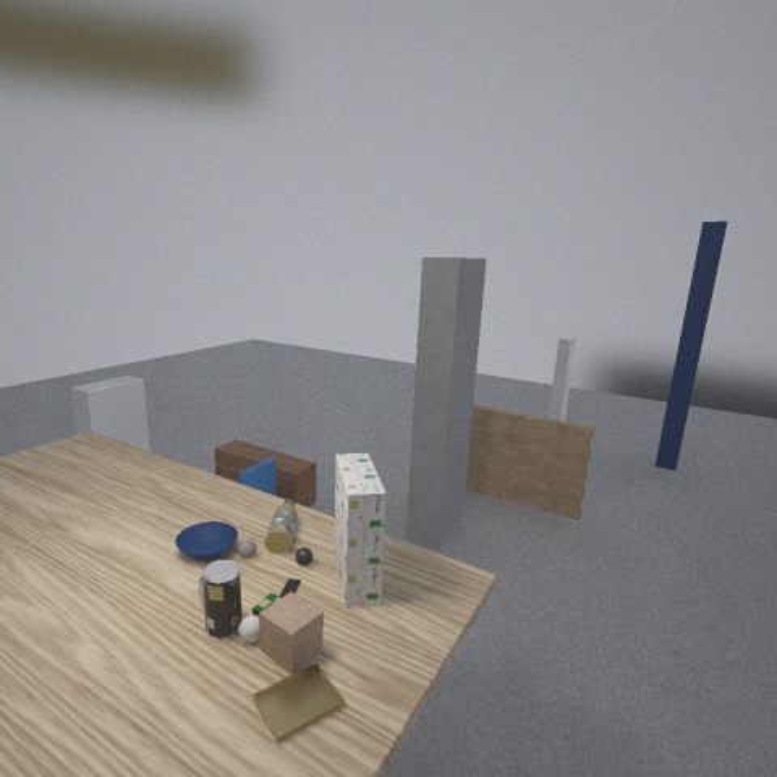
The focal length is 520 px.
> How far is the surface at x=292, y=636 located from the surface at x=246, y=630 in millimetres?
114 millimetres
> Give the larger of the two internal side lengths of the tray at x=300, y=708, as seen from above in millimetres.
111 millimetres
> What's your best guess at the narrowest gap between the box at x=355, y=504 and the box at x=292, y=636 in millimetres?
107 millimetres
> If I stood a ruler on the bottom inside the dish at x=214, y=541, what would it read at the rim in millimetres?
34 millimetres
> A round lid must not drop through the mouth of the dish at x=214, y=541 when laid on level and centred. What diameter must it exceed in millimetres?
134 millimetres
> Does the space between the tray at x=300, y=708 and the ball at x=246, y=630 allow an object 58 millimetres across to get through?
yes
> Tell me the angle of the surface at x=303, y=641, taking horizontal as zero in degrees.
90°
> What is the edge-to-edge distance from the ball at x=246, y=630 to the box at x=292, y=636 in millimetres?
13 millimetres
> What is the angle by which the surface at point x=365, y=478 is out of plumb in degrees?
90°
